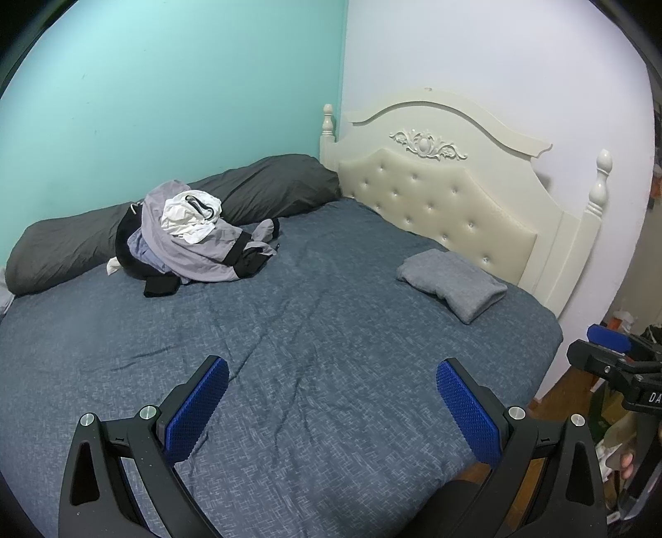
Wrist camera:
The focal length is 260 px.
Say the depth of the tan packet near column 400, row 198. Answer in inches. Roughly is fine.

The camera can't see the tan packet from here.

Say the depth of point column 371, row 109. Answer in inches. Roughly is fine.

roughly 38 in

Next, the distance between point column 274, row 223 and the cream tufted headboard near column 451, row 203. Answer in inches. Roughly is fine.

roughly 26 in

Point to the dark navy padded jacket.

There isn't a dark navy padded jacket in this view.

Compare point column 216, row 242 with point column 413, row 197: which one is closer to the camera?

point column 216, row 242

